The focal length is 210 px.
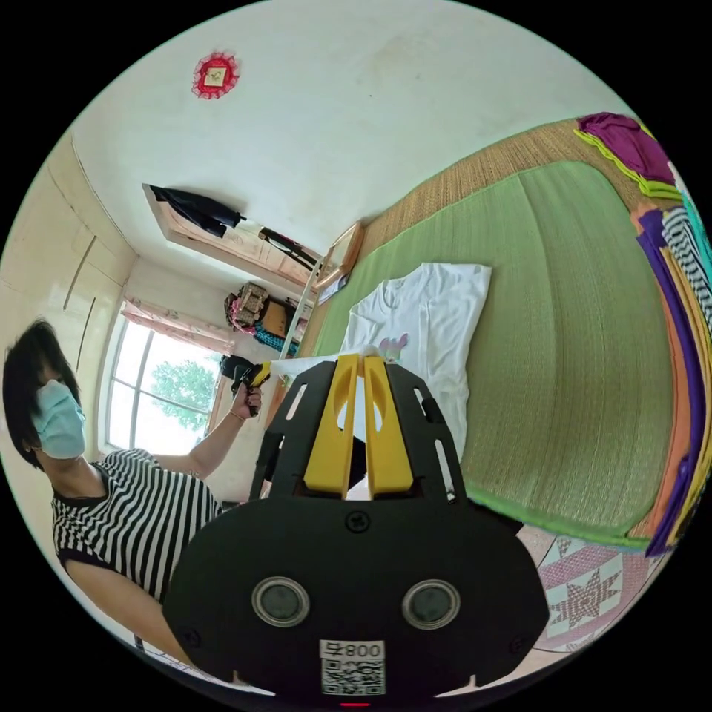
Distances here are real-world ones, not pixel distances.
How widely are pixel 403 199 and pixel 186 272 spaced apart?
10.491 ft

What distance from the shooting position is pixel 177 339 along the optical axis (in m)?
2.383

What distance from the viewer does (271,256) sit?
183.0cm

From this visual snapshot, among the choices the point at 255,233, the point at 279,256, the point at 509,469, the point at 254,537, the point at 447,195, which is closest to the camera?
the point at 254,537

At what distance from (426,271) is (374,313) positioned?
238mm

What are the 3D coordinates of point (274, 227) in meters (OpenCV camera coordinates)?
(-0.602, -0.993, 1.266)

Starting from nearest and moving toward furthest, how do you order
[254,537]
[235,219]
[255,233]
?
1. [254,537]
2. [235,219]
3. [255,233]

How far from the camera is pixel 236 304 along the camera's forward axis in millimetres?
2313

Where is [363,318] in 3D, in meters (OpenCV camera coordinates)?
(0.023, -0.166, 0.766)

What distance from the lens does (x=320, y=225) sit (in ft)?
3.852

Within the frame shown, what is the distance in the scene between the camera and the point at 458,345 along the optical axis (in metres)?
0.390

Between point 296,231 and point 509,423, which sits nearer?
point 509,423

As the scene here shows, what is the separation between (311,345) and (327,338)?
0.205 meters

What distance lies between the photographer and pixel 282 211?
1091 mm

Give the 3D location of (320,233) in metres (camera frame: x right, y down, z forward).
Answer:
(-0.249, -0.892, 1.258)

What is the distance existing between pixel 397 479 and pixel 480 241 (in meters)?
0.584

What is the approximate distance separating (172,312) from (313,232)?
8.834 ft

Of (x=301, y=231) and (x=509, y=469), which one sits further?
(x=301, y=231)

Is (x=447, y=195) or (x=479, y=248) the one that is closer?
(x=479, y=248)

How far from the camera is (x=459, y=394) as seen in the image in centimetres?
36.5

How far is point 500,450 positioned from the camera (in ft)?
0.881

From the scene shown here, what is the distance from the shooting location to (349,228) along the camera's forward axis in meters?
1.127

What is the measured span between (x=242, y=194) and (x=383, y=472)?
1.599 metres
